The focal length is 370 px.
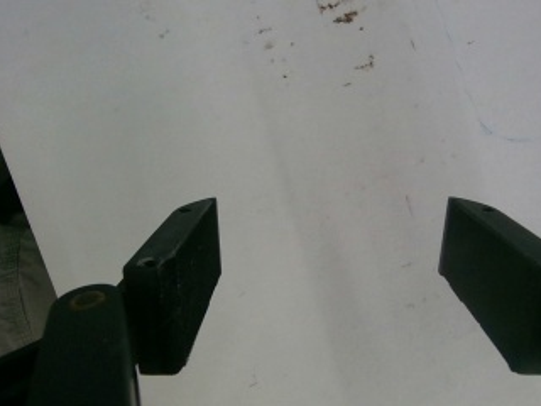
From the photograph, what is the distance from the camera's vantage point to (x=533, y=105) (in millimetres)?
232

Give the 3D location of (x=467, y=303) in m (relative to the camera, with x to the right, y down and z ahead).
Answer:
(0.050, 0.025, 0.089)

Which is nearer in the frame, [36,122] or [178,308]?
[178,308]

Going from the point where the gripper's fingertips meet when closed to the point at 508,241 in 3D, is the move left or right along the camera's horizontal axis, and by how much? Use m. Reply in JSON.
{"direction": "right", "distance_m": 0.033}

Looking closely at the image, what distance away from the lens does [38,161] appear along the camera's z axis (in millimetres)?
244

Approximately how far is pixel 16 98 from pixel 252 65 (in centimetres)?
15.1

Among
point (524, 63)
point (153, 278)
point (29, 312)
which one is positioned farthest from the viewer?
point (29, 312)

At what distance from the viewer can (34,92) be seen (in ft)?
0.797

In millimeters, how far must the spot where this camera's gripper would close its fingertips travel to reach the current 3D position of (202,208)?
38

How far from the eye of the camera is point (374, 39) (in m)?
0.235

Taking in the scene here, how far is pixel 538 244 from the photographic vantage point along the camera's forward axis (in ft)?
0.236

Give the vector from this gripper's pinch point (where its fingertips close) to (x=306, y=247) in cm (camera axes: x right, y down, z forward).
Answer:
(0.7, 2.3, 12.8)

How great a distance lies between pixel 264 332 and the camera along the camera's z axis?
0.241m

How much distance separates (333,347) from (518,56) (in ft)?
0.752

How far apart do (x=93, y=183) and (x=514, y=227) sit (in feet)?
0.772

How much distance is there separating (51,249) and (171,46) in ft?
0.496

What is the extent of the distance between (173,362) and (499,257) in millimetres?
72

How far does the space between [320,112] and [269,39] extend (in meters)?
0.057

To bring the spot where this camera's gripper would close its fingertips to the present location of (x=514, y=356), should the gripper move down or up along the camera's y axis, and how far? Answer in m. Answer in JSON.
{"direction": "down", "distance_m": 0.025}

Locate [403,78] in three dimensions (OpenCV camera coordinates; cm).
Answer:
(8.7, -8.2, 23.5)

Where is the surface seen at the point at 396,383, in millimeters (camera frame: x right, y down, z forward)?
(84, 120, 239)

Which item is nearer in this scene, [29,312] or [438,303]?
[438,303]

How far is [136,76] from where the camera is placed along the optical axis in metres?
0.240

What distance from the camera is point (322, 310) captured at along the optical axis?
0.240 m

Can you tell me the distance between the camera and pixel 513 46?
0.760 ft

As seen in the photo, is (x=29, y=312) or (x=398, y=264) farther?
(x=29, y=312)

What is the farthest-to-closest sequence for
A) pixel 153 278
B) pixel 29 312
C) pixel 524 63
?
pixel 29 312
pixel 524 63
pixel 153 278
